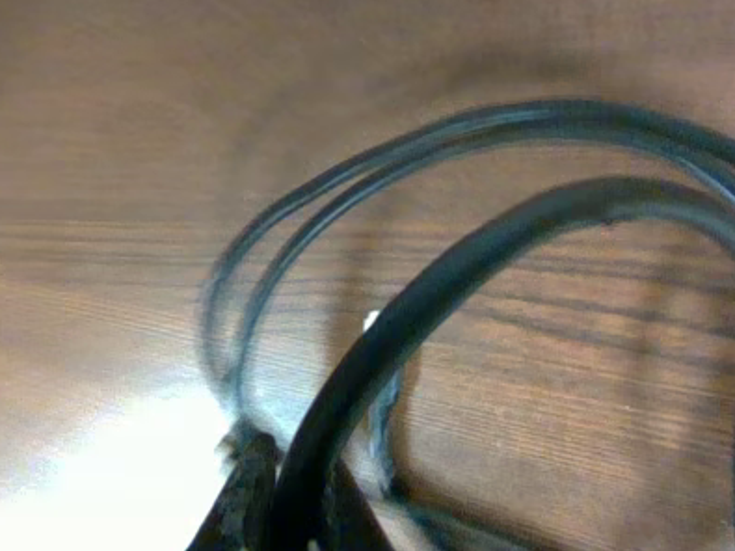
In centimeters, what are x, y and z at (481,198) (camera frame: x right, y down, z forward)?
(3.8, -2.6, 21.0)

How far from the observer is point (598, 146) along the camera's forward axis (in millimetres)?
192

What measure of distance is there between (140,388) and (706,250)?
0.246 metres

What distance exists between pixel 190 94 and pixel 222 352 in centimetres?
11.7

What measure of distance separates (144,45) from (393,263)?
0.523 feet

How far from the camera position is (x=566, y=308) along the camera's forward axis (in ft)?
0.664

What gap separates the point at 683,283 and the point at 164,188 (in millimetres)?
209

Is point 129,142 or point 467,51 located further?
point 129,142

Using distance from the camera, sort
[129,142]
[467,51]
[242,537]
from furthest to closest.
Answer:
[129,142]
[467,51]
[242,537]

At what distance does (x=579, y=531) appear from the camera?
0.209 m

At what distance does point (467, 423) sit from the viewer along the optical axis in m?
0.221

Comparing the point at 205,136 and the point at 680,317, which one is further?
the point at 205,136

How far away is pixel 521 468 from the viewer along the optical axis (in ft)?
0.704

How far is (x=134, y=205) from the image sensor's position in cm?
28.3

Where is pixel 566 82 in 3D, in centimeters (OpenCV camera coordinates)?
(6.2, -6.0, 19.4)

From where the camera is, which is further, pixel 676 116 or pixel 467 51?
pixel 467 51

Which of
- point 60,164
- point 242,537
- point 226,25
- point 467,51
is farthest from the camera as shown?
point 60,164

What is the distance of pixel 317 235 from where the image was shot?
24.0cm

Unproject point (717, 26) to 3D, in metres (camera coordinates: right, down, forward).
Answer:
(0.096, -0.069, 0.176)

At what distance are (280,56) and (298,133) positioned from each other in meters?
0.032

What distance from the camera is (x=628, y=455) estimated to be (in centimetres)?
20.0

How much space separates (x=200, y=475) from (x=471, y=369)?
0.146 m

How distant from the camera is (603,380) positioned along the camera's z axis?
0.200 meters
